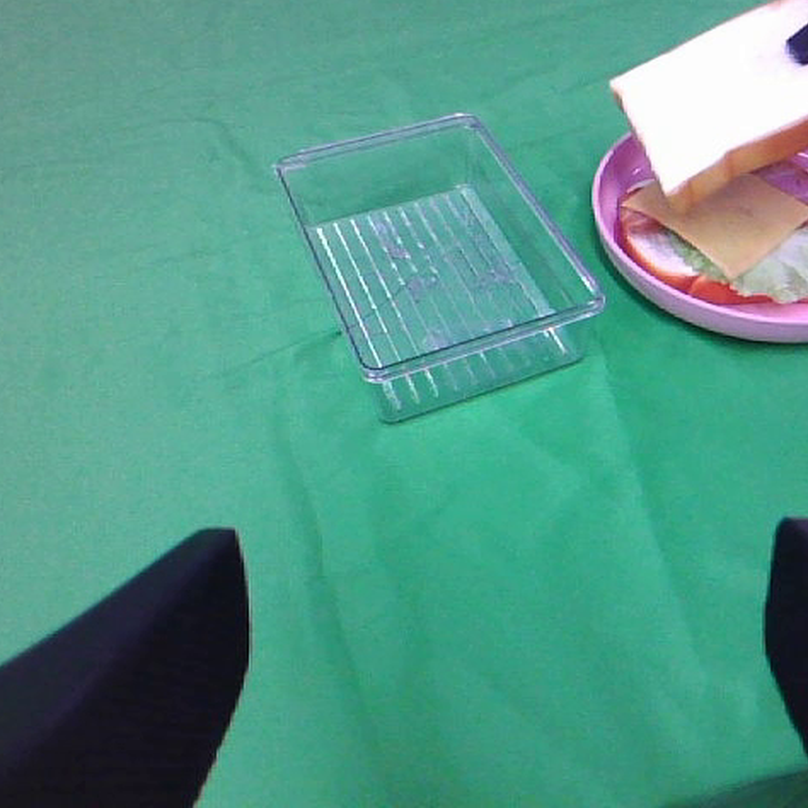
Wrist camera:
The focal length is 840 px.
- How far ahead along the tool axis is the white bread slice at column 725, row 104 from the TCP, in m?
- Roughly 0.358 m.
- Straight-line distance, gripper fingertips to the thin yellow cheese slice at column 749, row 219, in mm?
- Roughly 424 mm.
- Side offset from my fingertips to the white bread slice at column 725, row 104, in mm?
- 120 mm to the right.
